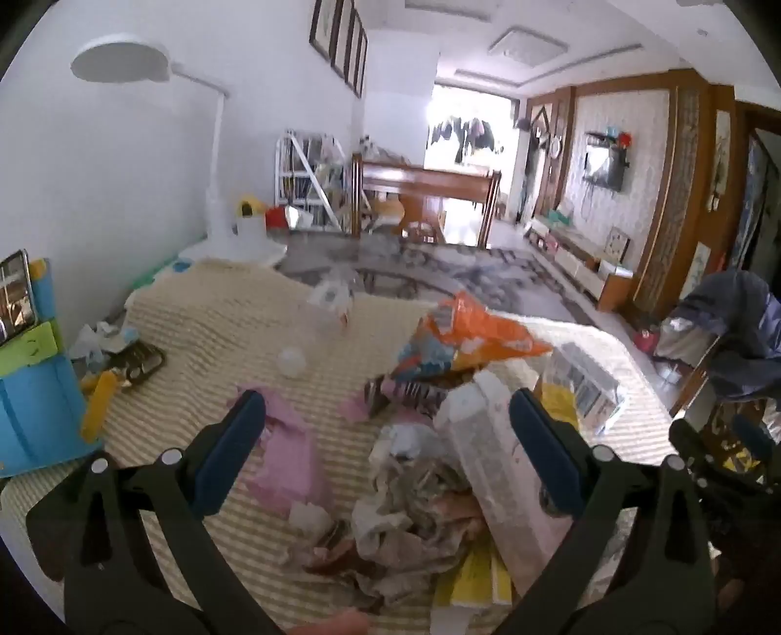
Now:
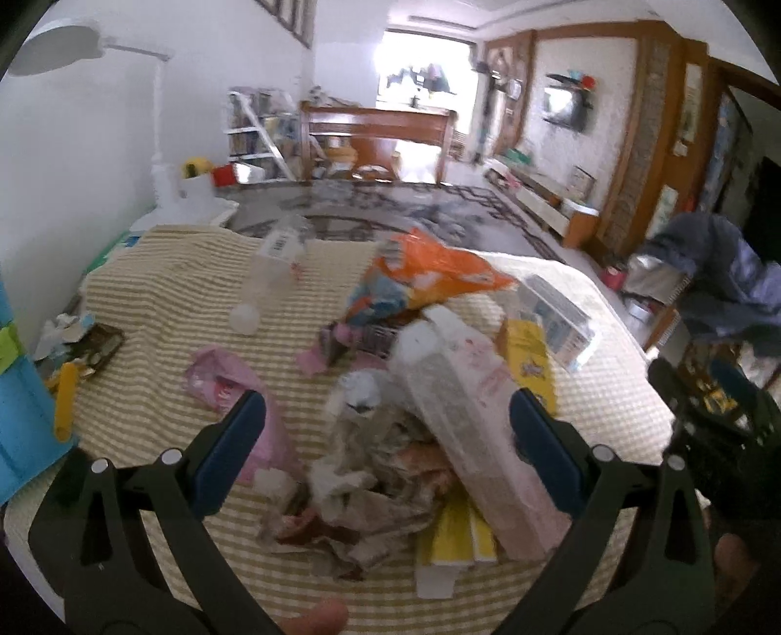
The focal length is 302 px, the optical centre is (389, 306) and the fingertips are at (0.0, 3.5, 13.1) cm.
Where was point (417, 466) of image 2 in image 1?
[450, 513]
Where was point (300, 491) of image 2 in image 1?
[335, 527]
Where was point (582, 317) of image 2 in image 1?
[612, 383]
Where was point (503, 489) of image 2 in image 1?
[526, 537]
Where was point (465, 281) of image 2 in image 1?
[506, 347]
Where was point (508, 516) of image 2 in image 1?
[527, 562]
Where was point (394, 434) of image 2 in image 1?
[432, 482]
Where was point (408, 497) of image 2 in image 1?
[438, 540]
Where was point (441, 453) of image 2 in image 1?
[474, 503]
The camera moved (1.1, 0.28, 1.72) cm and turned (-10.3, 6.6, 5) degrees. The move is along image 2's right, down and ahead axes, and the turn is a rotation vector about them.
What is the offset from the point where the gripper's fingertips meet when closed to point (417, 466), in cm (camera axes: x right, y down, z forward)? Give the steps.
Match in image 1: (450, 513)
Lens distortion: too large to triangulate
Depth ≈ 12.9 cm
Right of the camera ≈ 1.3 cm
Down from the camera ≈ 7.6 cm
Offset = (right, down, depth) − fingertips = (1.3, 7.6, 12.9) − (0.0, 3.5, 13.1) = (1.3, 4.1, -0.2) cm
Between the fingers? no
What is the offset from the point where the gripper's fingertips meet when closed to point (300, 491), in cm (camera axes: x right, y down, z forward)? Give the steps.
Match in image 1: (335, 527)
Lens distortion: too large to triangulate
Depth ≈ 13.8 cm
Right of the camera ≈ -4.9 cm
Down from the camera ≈ 10.2 cm
Offset = (right, down, depth) − fingertips = (-4.9, 10.2, 13.8) − (0.0, 3.5, 13.1) = (-4.9, 6.7, 0.7) cm
Between the fingers? no
